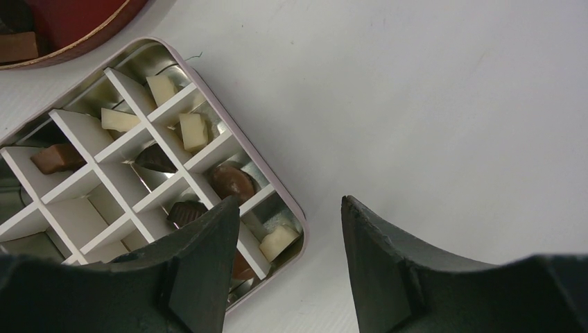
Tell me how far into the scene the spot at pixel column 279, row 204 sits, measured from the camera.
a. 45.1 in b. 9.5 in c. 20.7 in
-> b
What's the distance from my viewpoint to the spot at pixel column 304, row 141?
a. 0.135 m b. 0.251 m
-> b
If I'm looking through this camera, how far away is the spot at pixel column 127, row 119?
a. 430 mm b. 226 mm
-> b
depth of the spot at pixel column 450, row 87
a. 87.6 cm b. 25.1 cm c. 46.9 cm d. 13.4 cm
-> b
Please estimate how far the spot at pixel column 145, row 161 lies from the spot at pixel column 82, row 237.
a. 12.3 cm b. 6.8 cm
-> b
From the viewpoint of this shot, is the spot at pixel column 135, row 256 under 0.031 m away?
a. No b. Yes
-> a
